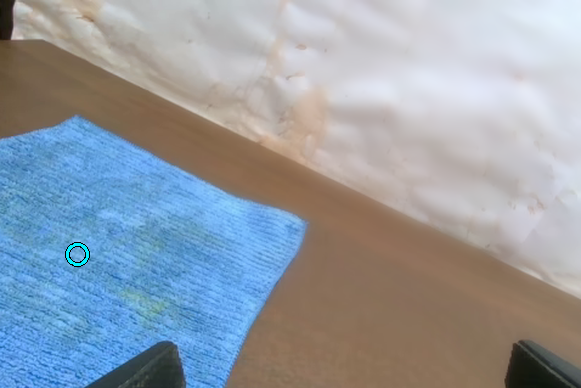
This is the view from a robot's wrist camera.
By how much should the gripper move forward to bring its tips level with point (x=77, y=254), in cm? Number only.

17

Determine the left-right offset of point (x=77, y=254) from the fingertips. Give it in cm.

left 21

